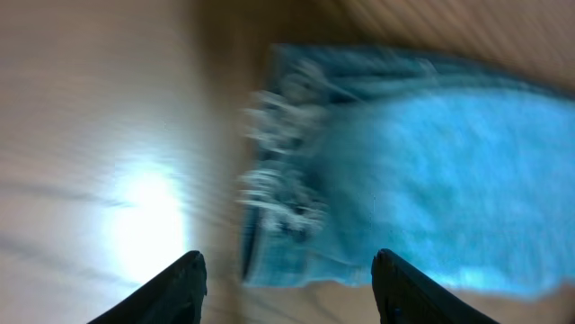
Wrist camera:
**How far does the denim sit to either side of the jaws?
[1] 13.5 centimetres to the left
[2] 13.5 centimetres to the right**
[2]

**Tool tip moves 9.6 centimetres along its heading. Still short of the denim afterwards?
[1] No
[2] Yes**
[2]

